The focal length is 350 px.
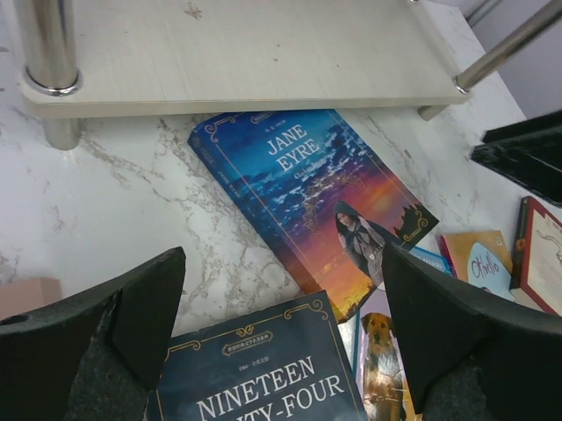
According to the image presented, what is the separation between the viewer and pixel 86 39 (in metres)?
0.233

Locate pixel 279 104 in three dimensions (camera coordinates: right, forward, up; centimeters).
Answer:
(-0.6, 30.1, 9.4)

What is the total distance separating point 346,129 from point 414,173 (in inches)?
5.53

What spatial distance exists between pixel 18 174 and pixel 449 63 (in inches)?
19.82

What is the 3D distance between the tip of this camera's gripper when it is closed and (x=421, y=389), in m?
0.072

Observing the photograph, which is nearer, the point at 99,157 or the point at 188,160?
the point at 99,157

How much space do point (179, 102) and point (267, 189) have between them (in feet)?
0.329

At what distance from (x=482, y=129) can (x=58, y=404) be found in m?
0.660

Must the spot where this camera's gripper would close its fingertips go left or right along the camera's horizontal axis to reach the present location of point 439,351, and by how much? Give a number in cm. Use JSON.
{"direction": "right", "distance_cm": 4.4}

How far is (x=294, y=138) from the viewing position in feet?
1.097

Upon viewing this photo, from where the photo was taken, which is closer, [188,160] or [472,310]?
[472,310]

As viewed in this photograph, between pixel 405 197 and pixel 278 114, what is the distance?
6.02 inches

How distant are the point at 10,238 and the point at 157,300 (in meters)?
0.176

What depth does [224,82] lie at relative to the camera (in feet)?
0.897

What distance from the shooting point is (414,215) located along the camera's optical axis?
347 millimetres

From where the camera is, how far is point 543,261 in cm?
46.8

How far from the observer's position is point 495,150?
11.55 inches

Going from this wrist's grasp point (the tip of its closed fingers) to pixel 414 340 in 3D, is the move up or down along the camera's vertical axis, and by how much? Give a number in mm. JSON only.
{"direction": "down", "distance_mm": 24}

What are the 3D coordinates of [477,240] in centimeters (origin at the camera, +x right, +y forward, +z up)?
(24.5, 43.7, -3.7)

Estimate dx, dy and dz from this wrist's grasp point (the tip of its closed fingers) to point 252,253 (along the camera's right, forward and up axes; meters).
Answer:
(-0.028, 0.151, -0.018)

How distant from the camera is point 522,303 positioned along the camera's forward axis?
43.2 centimetres

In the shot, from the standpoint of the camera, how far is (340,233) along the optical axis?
0.315 m

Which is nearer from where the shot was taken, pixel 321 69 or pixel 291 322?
pixel 291 322

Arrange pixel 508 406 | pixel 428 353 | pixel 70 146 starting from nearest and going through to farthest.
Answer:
pixel 508 406 → pixel 428 353 → pixel 70 146

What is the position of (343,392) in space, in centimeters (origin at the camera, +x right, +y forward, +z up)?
(4.4, 26.1, -13.8)

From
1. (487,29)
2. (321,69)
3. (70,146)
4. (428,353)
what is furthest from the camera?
(487,29)

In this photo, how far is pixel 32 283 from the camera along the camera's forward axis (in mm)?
220
